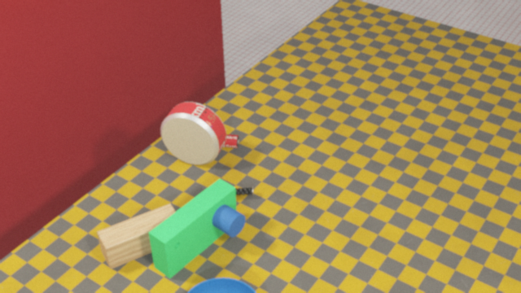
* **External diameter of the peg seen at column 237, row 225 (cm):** 2.9
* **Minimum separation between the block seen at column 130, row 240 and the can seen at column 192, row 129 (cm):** 10.8
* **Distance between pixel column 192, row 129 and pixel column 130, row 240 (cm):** 17.9
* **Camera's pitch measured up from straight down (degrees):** 51
